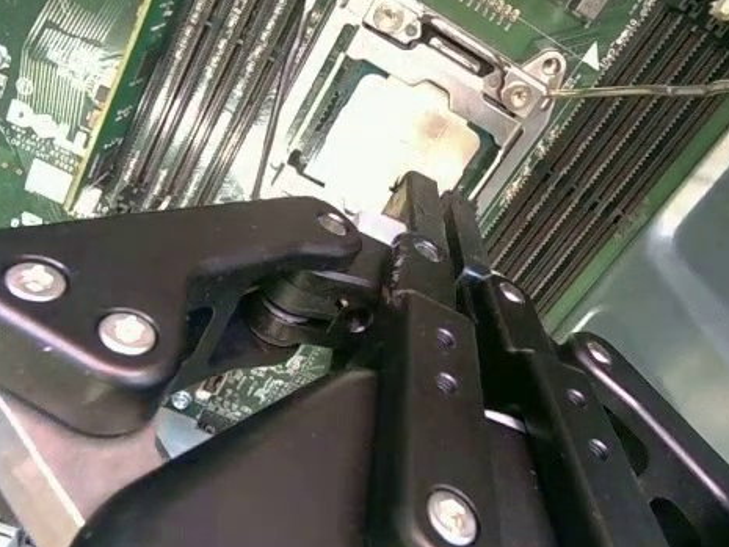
Give me the range from the camera to the cpu seen at x=388, y=134. Measure in cm. Its depth is about 19.4 cm.
As seen in the photo, which lies farther from the camera: the surface at x=649, y=39 or the surface at x=90, y=369? The surface at x=649, y=39 lies farther out.
Which is farther from the spot the photo was taken from, the surface at x=456, y=412 or the surface at x=638, y=11? The surface at x=638, y=11 is the farther one.
Who's closer to the camera, the surface at x=433, y=13 or the surface at x=580, y=527? Should be the surface at x=580, y=527.
please estimate depth for the surface at x=43, y=281
Measure in cm. The camera is 6.9 cm from the surface at x=43, y=281.
